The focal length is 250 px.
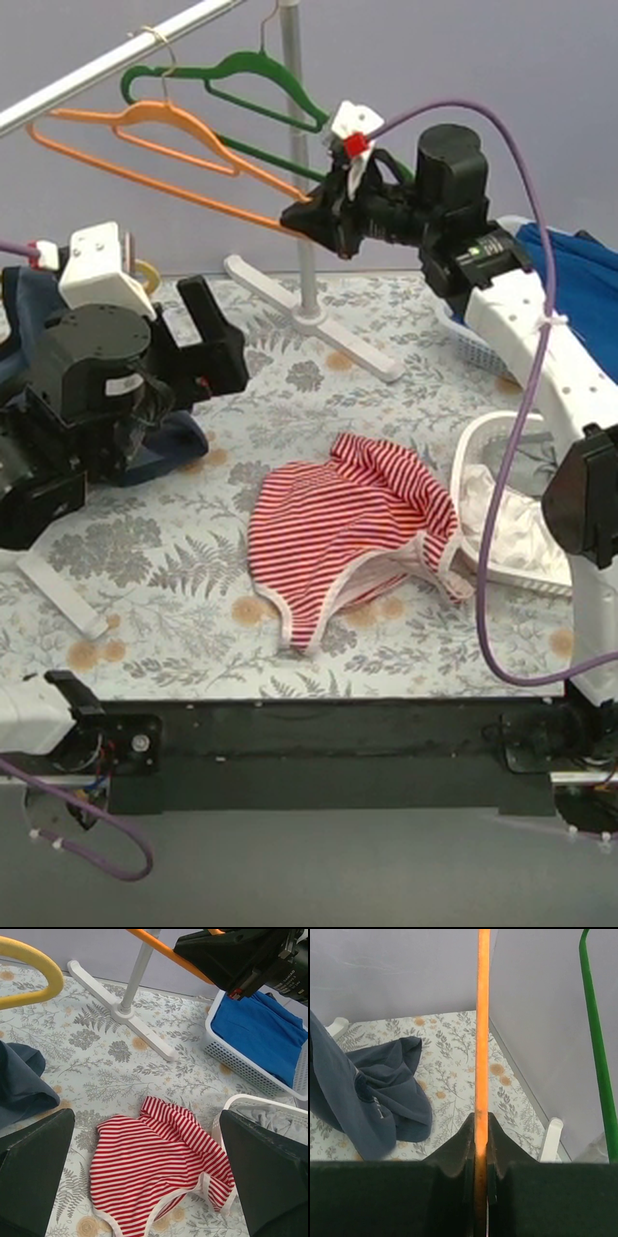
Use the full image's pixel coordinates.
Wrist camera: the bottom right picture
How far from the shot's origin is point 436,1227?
4.0 centimetres

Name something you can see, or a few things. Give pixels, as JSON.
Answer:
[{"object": "orange hanger", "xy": [482, 1025]}]

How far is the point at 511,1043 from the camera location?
2.239 feet

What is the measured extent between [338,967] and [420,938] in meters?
0.199

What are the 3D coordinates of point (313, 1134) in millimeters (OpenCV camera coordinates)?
(-283, 96, 491)

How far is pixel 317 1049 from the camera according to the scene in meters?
0.293

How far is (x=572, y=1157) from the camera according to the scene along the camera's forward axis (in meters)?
0.525

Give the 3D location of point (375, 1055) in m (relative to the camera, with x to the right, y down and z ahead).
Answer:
(-0.204, -0.064, 0.598)

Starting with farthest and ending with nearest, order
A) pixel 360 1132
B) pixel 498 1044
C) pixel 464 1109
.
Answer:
pixel 498 1044, pixel 464 1109, pixel 360 1132

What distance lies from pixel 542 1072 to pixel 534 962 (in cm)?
24.3

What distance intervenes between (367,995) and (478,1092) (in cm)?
66.1

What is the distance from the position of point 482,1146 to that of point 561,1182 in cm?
6.6

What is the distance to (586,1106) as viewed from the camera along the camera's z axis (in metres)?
0.464

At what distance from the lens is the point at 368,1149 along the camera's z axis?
40.9 centimetres

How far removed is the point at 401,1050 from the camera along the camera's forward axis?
1.921 feet

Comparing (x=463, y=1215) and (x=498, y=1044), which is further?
(x=498, y=1044)

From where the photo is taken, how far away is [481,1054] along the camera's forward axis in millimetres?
103

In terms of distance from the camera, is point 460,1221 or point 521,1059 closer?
point 460,1221
